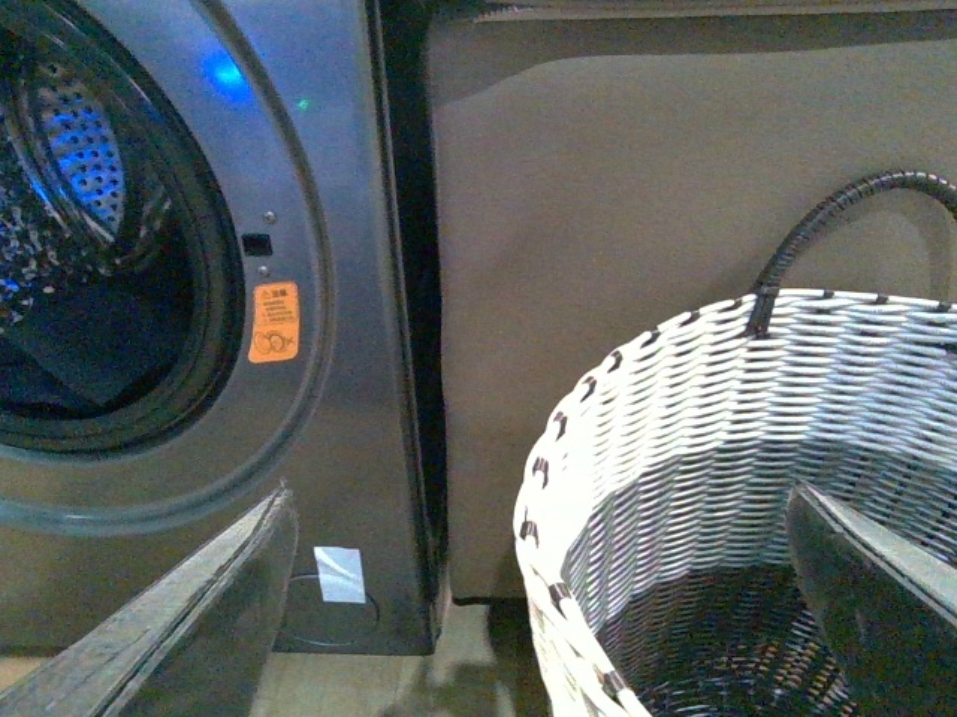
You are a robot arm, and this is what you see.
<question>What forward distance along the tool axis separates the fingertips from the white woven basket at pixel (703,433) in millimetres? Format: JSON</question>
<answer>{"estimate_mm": 268}</answer>
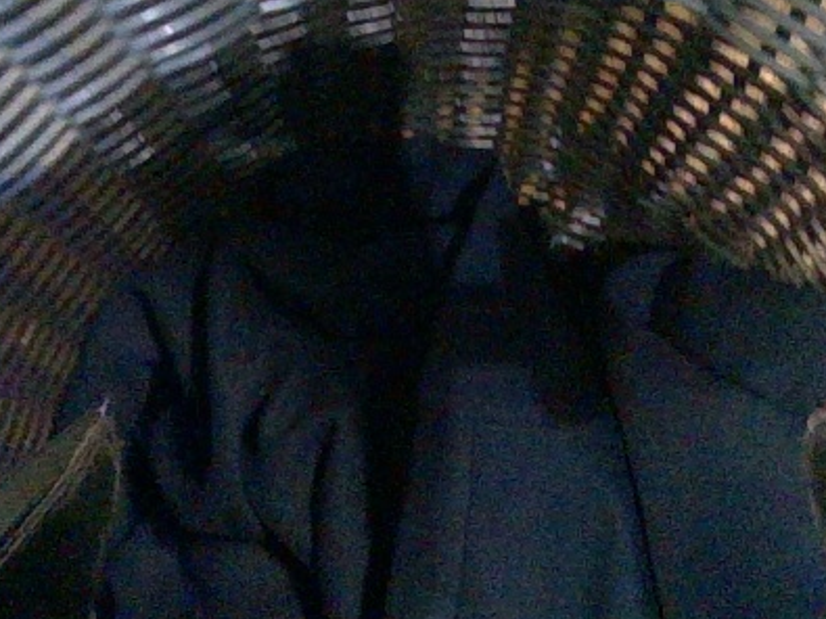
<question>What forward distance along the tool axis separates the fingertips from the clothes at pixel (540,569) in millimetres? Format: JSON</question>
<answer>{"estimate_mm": 92}</answer>
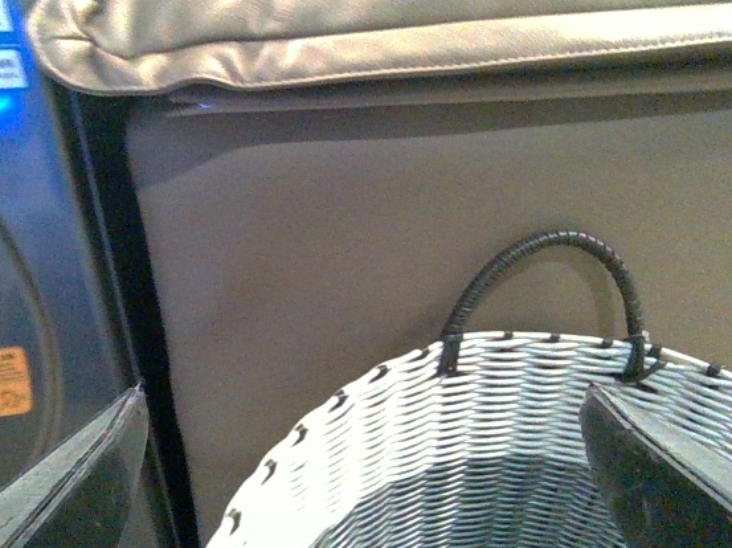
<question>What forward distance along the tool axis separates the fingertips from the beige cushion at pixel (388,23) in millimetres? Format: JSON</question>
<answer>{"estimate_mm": 250}</answer>
